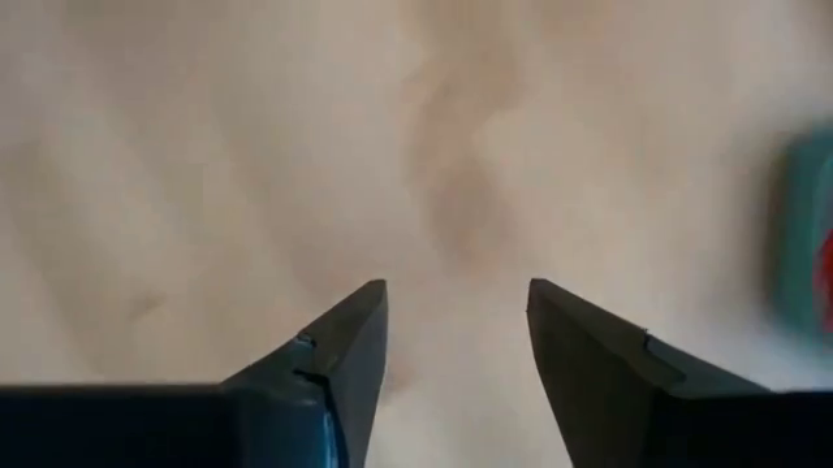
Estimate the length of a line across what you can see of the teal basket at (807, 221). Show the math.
Physical size ~ 12.1 cm
Opposite edges: (800, 137), (800, 334)
Size in the image = 334 - 137 = 197 px
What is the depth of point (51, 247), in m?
0.264
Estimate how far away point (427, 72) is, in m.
0.262
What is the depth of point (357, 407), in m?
0.076
